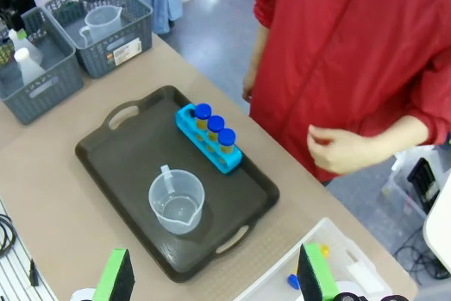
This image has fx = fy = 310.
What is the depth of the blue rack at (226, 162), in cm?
69.1
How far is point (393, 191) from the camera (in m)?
1.578
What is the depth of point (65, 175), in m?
0.664
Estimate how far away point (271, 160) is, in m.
0.699
